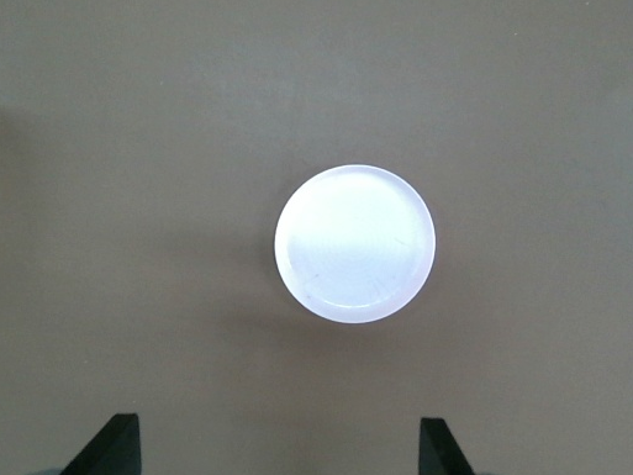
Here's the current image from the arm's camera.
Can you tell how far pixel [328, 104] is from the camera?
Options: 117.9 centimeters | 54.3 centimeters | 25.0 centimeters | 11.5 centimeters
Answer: 54.3 centimeters
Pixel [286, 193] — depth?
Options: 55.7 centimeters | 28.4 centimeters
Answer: 55.7 centimeters
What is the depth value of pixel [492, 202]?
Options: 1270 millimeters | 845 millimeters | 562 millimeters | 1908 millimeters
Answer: 562 millimeters
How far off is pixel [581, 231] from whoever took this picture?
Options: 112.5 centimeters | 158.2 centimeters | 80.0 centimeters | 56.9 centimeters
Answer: 56.9 centimeters
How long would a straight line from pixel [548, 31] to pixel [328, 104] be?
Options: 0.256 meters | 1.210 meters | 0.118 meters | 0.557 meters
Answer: 0.256 meters
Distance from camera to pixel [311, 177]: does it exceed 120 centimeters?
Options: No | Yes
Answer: No
